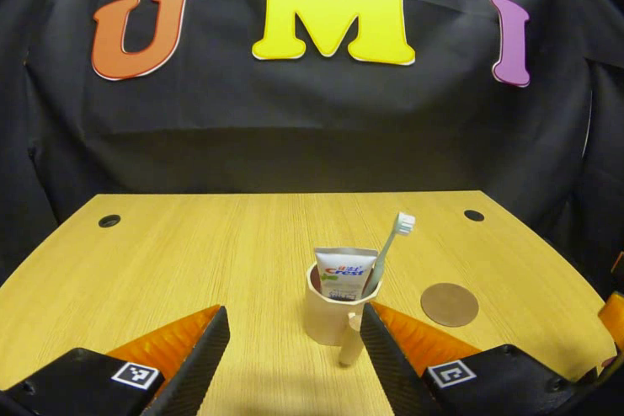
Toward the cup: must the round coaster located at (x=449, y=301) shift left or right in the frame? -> Left.
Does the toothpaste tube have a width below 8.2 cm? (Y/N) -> Y.
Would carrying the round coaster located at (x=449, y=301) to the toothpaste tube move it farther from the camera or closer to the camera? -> Closer.
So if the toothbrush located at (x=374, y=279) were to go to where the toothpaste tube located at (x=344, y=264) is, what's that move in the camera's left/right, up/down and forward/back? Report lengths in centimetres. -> Left: 2.9 cm / up: 2.0 cm / back: 1.1 cm.
